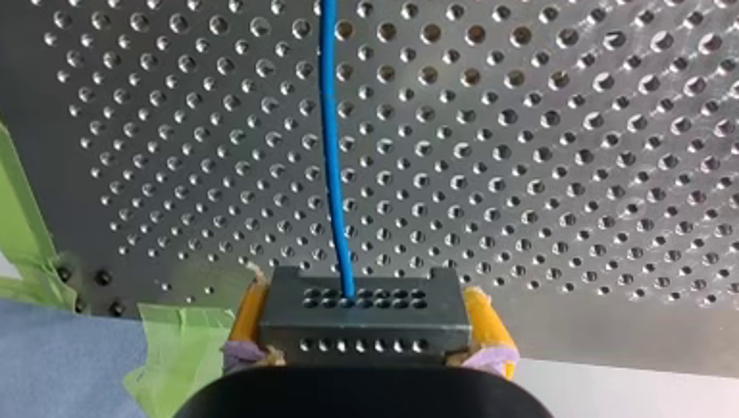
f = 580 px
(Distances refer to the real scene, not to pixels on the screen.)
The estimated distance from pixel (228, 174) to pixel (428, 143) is 115 mm.
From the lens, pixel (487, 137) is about 297 mm away.
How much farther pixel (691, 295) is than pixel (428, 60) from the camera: 66 mm.
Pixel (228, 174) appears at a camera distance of 329 mm.
